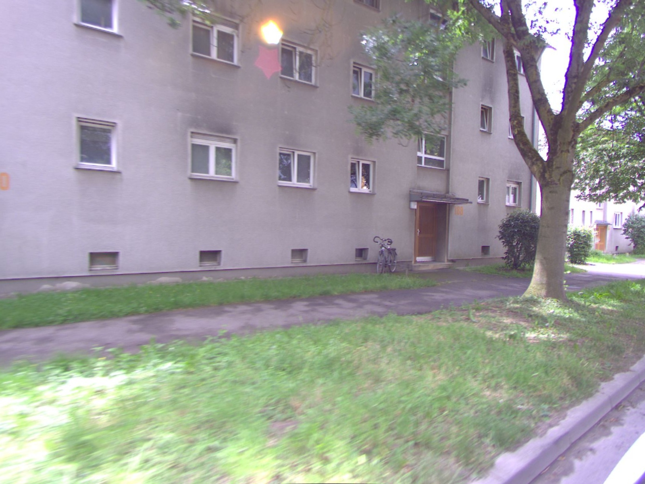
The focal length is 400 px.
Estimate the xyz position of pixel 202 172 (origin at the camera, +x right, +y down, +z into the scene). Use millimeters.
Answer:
(-2910, -1623, 9771)

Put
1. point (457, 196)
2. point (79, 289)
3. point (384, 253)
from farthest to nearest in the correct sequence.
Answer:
point (457, 196) > point (384, 253) > point (79, 289)

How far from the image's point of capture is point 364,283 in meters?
9.60

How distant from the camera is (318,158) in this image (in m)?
11.4

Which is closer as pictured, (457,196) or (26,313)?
(26,313)

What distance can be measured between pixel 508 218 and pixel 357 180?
635 centimetres

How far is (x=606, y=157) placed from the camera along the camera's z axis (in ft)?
46.6

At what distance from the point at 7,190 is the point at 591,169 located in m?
17.2

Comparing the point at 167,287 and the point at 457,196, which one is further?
the point at 457,196

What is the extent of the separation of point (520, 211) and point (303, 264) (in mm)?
8351

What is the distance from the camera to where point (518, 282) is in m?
11.1

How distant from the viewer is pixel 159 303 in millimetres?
6797

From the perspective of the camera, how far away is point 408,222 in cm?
1347

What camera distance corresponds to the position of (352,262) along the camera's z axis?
40.2 ft

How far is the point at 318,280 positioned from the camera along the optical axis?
31.6 feet

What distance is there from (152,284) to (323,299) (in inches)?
146

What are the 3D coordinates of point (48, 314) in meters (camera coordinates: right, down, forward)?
(-3.95, 1.01, 5.90)

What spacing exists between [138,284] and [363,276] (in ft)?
17.6

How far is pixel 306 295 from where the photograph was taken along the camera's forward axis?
8175mm

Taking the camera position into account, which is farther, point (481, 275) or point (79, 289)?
point (481, 275)

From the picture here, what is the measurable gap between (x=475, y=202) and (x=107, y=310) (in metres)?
13.2

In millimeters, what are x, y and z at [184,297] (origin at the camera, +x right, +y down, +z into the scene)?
(-2463, 954, 7243)

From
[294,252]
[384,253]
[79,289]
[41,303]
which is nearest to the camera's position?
[41,303]
